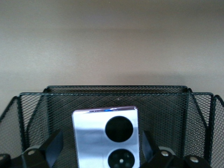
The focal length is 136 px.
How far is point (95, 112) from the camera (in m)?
0.15
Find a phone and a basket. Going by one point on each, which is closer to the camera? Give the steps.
Phone: at (95, 129), depth ≈ 15.3 cm
Basket: at (115, 88), depth ≈ 23.2 cm
Compare the depths: 15.3 < 23.2
Answer: phone
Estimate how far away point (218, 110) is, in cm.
16.0
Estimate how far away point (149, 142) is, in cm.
12.2
